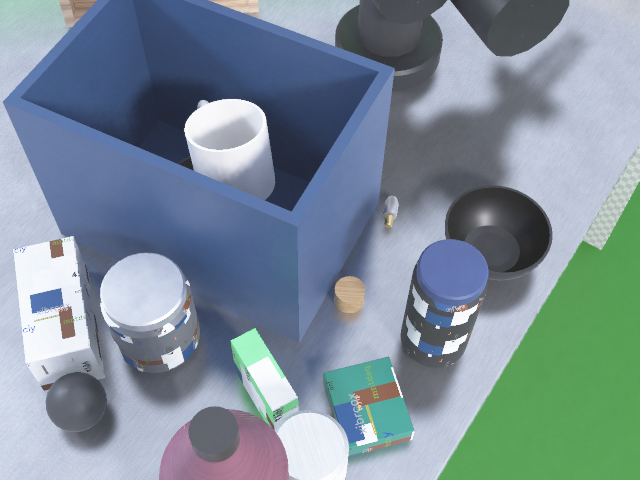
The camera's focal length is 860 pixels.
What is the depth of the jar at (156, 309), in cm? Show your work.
Physical size ≈ 8.2 cm
Edge pixels: (109, 330), (191, 295)
Size in pixels = √((191 - 109)² + (330 - 295)²) = 89 px
Distance = focal length × physical size / size in pixels = 860 × 8.2 / 89 = 79.2 cm
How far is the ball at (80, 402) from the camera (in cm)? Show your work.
Physical size ≈ 5.5 cm
Edge pixels: (46, 402), (106, 402)
Size in pixels = 106 - 46 = 60 px
Distance = focal length × physical size / size in pixels = 860 × 5.5 / 60 = 78.8 cm
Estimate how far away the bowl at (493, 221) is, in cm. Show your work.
Physical size ≈ 11.2 cm
Edge pixels: (463, 193), (538, 264)
Size in pixels = √((538 - 463)² + (264 - 193)²) = 103 px
Distance = focal length × physical size / size in pixels = 860 × 11.2 / 103 = 93.5 cm
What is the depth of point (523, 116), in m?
1.062
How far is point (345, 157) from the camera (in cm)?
76.4
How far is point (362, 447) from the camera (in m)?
0.813
